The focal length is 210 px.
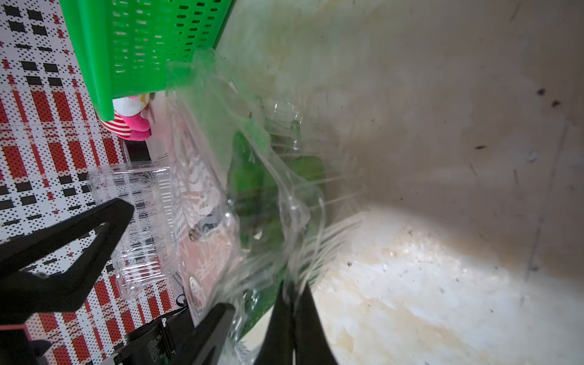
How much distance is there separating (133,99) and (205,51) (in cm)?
23.9

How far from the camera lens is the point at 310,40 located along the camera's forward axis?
135mm

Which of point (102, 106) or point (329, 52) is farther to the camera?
point (102, 106)

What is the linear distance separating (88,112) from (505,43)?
32.31 inches

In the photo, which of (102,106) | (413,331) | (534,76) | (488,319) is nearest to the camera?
(534,76)

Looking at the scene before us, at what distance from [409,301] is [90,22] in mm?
236

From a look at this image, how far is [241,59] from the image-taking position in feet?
0.62

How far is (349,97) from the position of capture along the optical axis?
12.4 centimetres

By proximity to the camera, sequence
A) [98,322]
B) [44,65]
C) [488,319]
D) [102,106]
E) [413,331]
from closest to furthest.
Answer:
1. [488,319]
2. [413,331]
3. [102,106]
4. [44,65]
5. [98,322]

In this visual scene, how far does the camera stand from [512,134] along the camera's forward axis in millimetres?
81

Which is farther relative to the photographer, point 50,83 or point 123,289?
point 123,289

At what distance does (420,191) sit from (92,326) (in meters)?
0.87

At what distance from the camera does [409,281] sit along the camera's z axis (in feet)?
0.40

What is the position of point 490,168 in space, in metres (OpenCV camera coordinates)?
(0.083, -0.006, 0.087)

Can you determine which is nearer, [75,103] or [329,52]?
[329,52]

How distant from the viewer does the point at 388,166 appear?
116mm

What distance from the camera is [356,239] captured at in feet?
0.46

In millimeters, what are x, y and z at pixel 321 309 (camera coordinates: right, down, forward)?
(25, 102, 181)

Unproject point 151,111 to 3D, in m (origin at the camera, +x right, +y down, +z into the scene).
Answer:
(-0.288, -0.136, 0.424)

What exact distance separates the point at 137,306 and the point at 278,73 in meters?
0.82

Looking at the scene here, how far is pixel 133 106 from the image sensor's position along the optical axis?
358mm

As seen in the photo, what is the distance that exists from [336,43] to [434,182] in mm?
91

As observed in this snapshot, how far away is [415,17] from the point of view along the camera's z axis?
0.09 m
